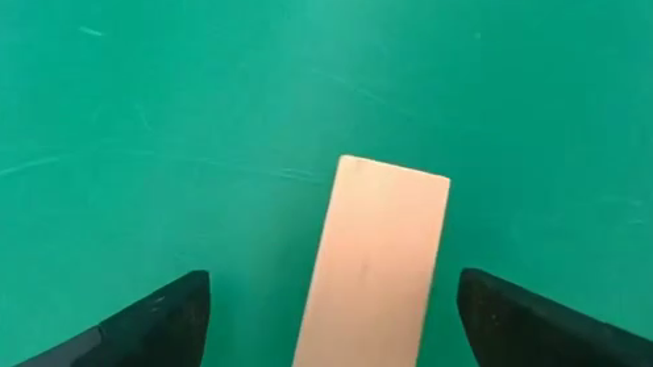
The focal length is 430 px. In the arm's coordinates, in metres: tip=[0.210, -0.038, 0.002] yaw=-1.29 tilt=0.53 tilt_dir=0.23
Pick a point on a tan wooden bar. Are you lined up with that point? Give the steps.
Tan wooden bar: at (371, 284)
Going straight down, the gripper lands at: (333, 292)
Gap right in the picture ≈ 0.008 m
Gap up in the picture ≈ 0.002 m
Picture right, in the arm's axes = (cos(yaw), sin(yaw)) = (cos(-1.29), sin(-1.29)) = (0.277, -0.961)
Picture up, in the arm's axes = (-sin(yaw), cos(yaw)) = (0.961, 0.277)
Move = gap right * picture right + gap up * picture up = 0.008 * (0.277, -0.961) + 0.002 * (0.961, 0.277) = (0.004, -0.007) m
Target = tip + move = (0.210, -0.038) + (0.004, -0.007) = (0.214, -0.045) m
Distance to move = sqrt(0.004^2 + (-0.007)^2) = 0.008 m
Lined up (within 0.02 m)? 0.008 < 0.02, so yes
